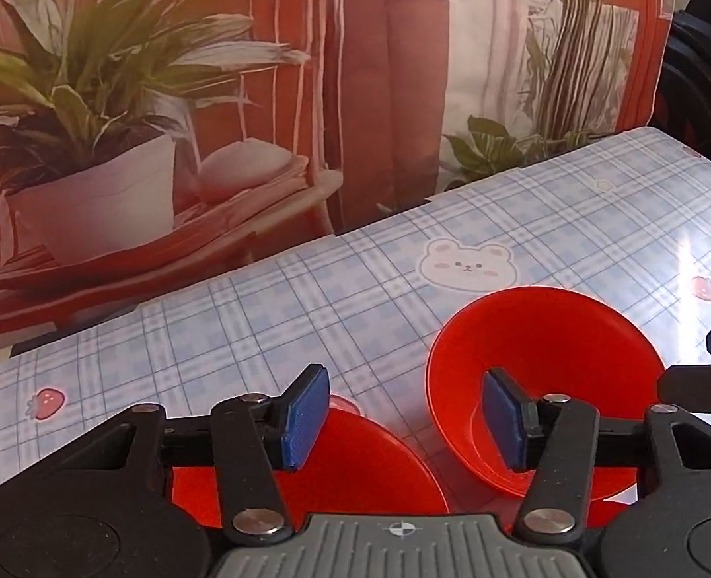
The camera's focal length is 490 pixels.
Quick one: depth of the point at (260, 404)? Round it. The depth is 4 in.
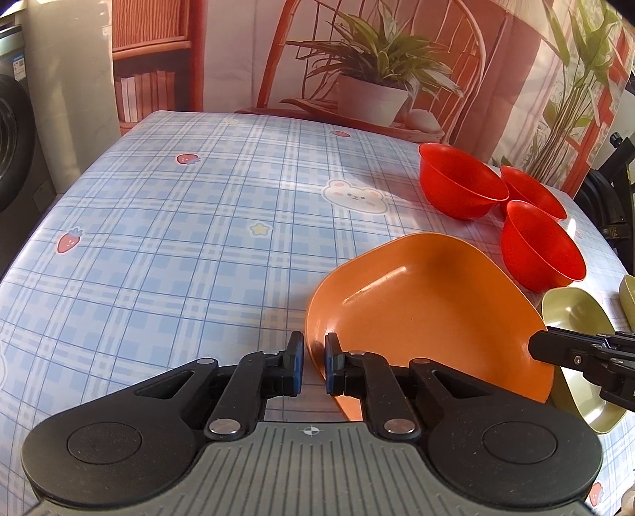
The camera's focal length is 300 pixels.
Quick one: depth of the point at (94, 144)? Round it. The depth is 33 in.
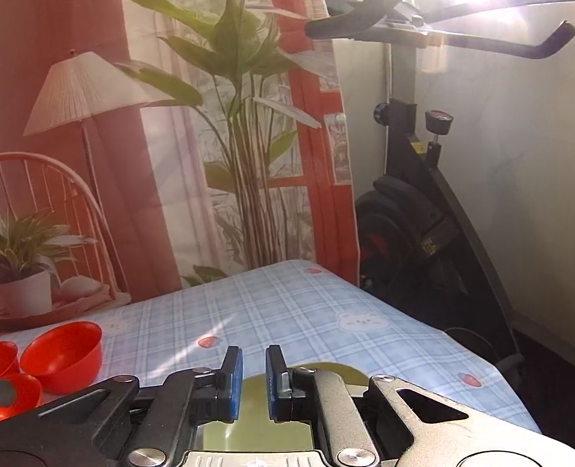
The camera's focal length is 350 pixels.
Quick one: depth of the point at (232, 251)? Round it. The depth is 28 in.
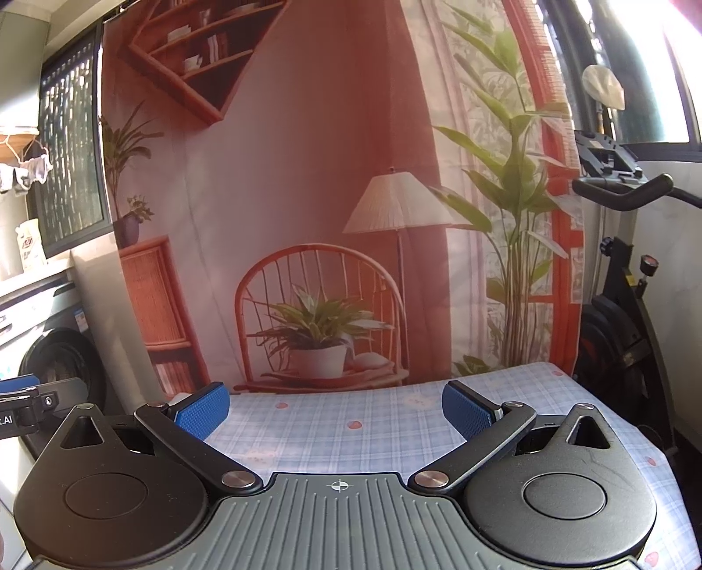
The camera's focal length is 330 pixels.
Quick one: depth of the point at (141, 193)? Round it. The depth is 28 in.
